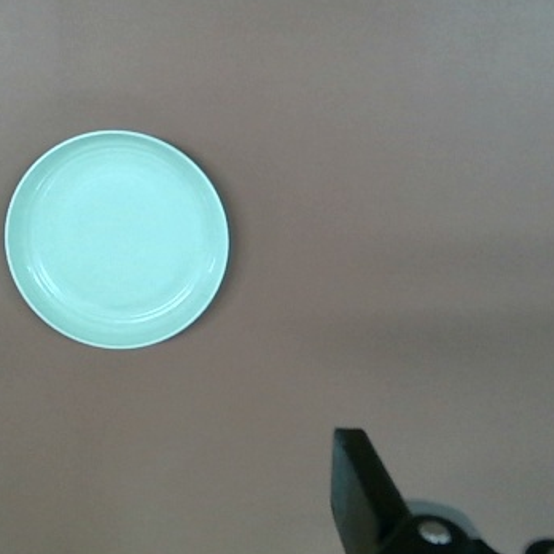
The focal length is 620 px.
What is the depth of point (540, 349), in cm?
57.2
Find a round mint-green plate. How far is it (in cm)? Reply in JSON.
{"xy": [118, 234], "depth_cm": 56.1}
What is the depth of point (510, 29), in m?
0.526
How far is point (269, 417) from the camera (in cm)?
59.3
